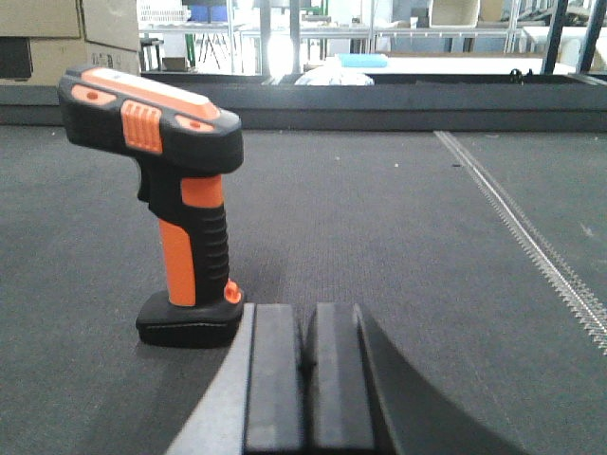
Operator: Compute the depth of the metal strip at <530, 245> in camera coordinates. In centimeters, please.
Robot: Around 47.0 cm
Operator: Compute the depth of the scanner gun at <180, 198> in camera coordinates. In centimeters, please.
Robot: Around 29.6 cm
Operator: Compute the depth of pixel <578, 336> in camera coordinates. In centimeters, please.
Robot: Around 34.3 cm
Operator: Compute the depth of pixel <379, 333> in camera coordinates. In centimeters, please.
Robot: Around 10.4 cm
